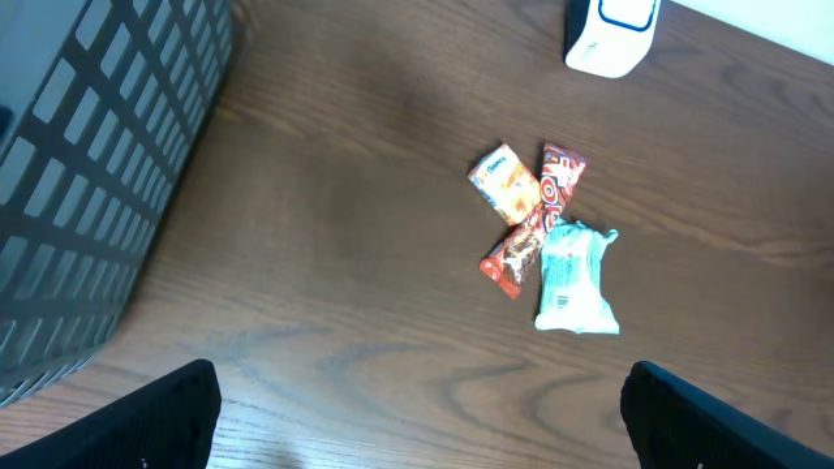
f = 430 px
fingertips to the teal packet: 401 millimetres
